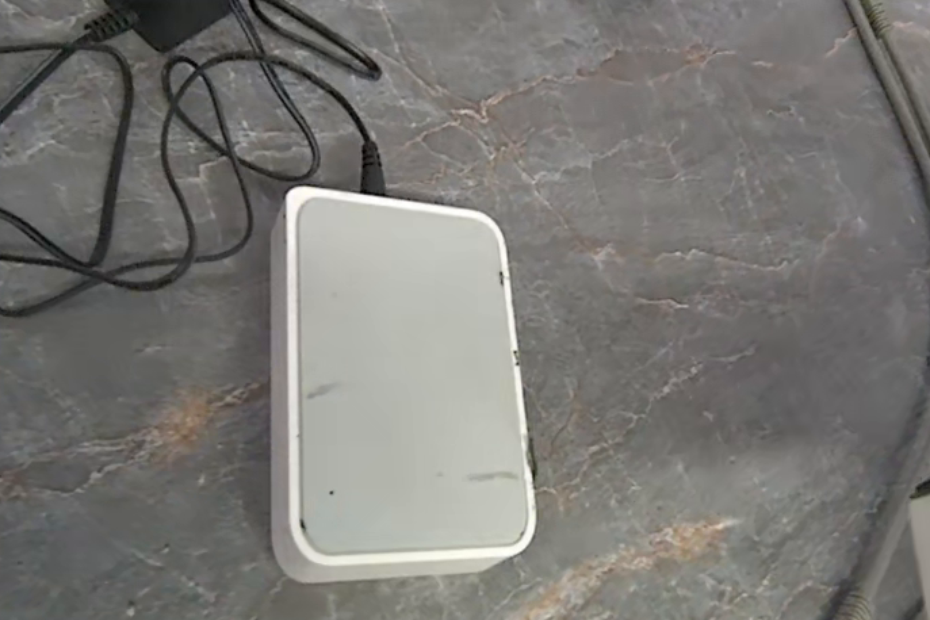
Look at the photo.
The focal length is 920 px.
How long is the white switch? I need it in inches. 4.2 in
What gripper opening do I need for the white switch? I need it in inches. 2.9 in
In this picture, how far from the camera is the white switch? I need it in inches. 10.3 in
